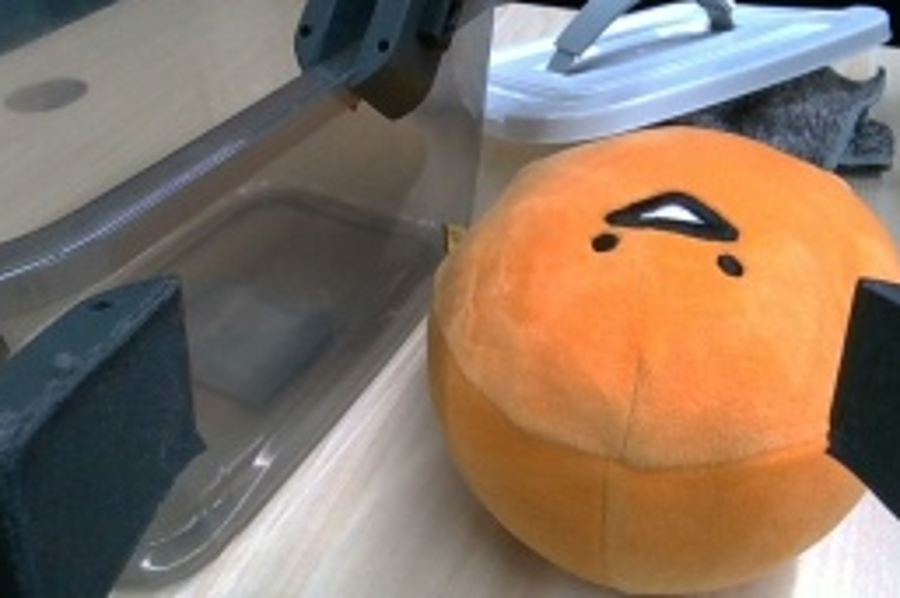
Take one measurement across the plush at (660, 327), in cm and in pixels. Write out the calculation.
Actual span: about 11.7 cm
Edges: (610, 589), (700, 126)
Span in the image = sqrt((700 - 610)^2 + (589 - 126)^2) = 472 px
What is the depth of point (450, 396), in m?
0.18
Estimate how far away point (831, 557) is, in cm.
21.5
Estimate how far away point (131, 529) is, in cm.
7.9
